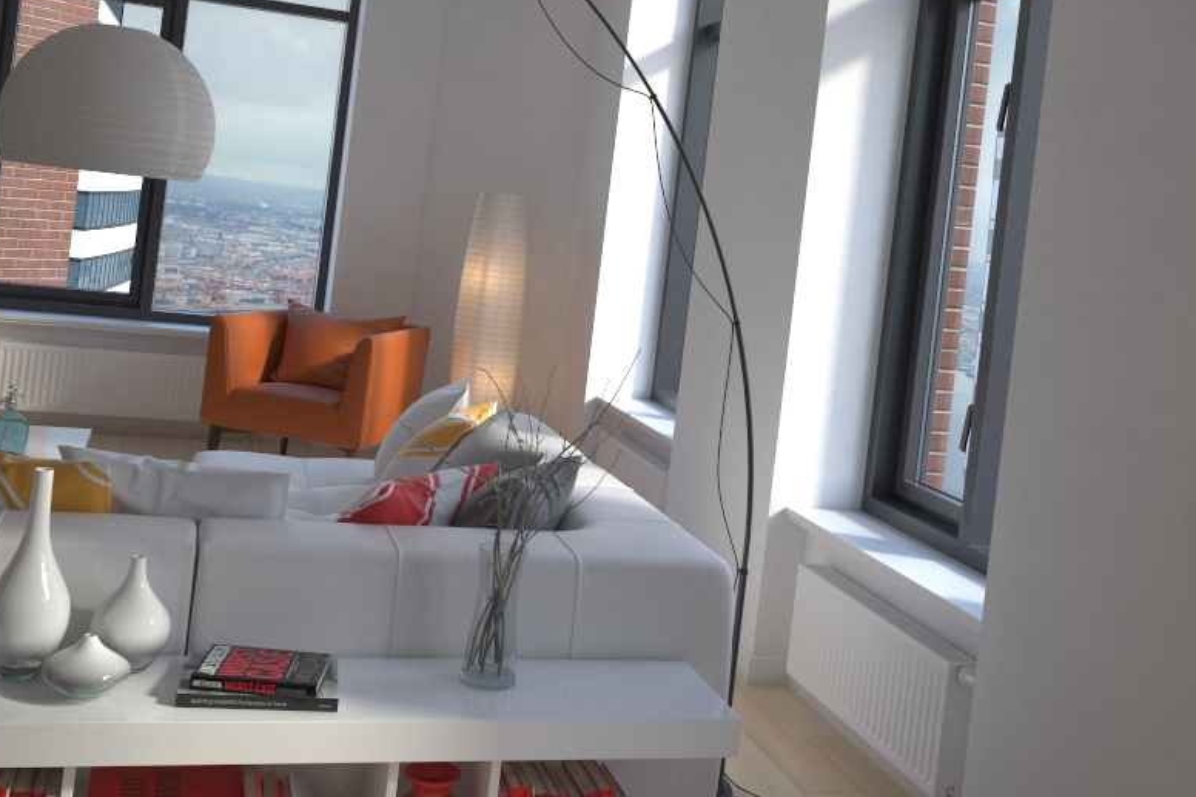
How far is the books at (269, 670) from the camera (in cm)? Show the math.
Edges: (194, 667), (325, 678)
True span ~ 26.0 cm
Apparent span = sqrt((325 - 194)**2 + (678 - 667)**2) = 131 px
Focal length ~ 1370 px
Distance from the camera = focal length * true span / apparent span = 1370 * 26.0 / 131 = 271.9 cm
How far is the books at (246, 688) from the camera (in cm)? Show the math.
Edges: (181, 675), (337, 681)
True span ~ 31.2 cm
Apparent span = sqrt((337 - 181)**2 + (681 - 675)**2) = 156 px
Distance from the camera = focal length * true span / apparent span = 1370 * 31.2 / 156 = 274.0 cm
